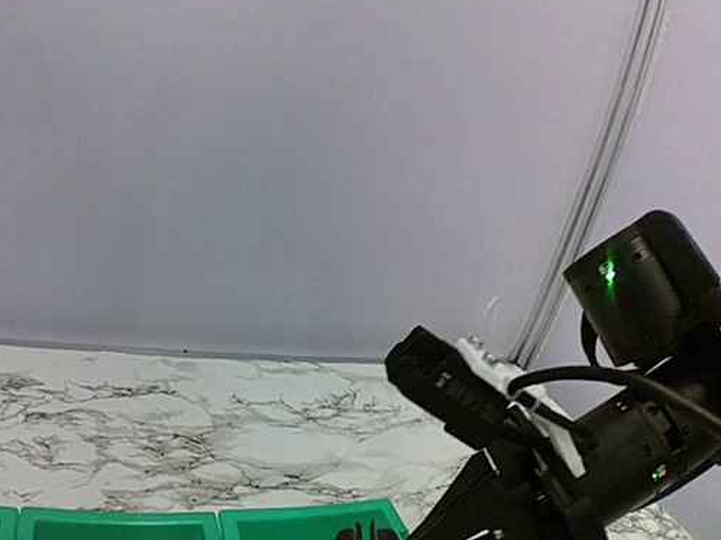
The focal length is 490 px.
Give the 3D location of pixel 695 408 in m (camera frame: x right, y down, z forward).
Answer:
(0.144, 0.058, 0.169)

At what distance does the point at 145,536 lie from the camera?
23.7 cm

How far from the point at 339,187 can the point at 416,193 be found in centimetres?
10.2

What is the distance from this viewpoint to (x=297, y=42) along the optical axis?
1.551 feet

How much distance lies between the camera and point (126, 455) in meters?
0.373

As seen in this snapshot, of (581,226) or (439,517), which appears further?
(581,226)

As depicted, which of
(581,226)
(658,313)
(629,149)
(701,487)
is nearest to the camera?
(658,313)

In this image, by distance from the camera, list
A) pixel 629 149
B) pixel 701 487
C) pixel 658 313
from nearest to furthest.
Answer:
pixel 658 313 → pixel 701 487 → pixel 629 149

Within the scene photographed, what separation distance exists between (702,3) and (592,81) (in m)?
0.227

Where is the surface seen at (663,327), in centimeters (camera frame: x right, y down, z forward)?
(14.0, 2.5, 19.5)

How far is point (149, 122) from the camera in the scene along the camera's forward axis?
1.476ft

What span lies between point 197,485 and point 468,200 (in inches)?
18.71

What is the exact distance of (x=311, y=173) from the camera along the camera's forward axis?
0.541 m

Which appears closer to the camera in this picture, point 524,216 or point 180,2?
point 180,2

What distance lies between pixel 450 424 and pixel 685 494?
55.1 cm

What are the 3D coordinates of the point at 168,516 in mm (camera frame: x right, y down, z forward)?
(-114, 144, 247)

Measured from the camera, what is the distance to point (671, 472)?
7.18 inches

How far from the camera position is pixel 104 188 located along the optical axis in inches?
17.99

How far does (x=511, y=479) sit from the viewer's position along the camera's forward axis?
19.6 cm

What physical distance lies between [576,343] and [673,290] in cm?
56.6

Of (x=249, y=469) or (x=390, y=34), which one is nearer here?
(x=249, y=469)

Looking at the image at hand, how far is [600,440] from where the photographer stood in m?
0.196

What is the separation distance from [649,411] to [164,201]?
0.473 metres
